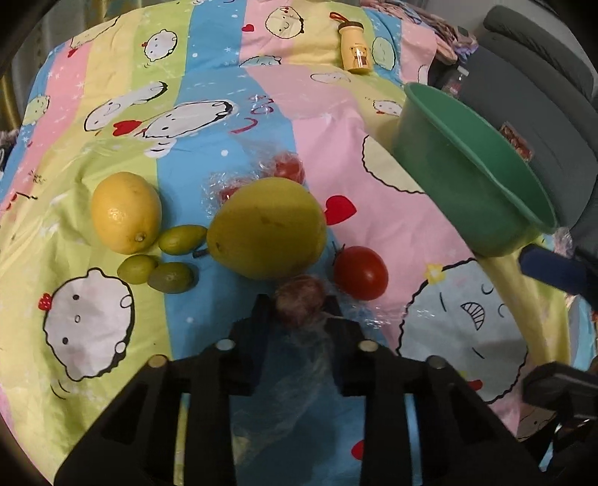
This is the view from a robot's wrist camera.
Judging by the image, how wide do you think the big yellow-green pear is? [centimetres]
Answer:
5.3
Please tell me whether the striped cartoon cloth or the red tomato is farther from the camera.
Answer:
striped cartoon cloth
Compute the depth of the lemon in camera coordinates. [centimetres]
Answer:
10.7
